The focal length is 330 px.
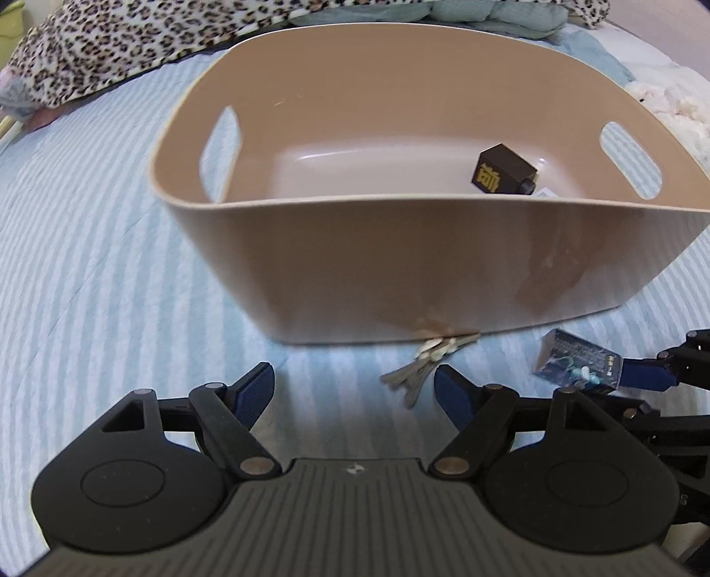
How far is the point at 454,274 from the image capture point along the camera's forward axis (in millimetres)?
111

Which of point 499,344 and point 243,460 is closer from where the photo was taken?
point 243,460

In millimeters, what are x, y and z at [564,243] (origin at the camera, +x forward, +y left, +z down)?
(96, -71, -16)

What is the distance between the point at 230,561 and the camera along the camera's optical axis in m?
0.03

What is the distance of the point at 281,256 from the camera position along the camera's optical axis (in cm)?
9.8

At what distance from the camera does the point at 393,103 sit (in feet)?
0.78

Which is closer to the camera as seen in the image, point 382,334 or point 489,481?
point 489,481

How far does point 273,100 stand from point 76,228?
0.22 m

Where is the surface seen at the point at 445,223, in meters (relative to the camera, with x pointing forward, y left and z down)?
(0.086, -0.024, -0.018)

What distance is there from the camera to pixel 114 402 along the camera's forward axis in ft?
0.50

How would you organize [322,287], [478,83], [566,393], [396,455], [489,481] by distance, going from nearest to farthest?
1. [489,481]
2. [566,393]
3. [322,287]
4. [396,455]
5. [478,83]

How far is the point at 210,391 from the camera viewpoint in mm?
91

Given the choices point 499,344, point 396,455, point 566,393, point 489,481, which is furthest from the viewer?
point 499,344

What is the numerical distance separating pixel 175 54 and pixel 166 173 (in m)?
0.58

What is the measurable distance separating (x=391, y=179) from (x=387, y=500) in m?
0.23

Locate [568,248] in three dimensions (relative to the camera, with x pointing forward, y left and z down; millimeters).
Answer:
(99, -75, -14)

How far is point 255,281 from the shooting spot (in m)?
0.11

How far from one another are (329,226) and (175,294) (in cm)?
15.6

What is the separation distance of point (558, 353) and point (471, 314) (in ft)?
0.19

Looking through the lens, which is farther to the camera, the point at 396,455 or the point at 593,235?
the point at 396,455

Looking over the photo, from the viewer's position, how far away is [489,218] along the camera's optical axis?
0.08 meters

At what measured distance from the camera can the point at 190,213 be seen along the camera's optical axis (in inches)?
3.19

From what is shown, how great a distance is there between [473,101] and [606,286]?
0.19 m
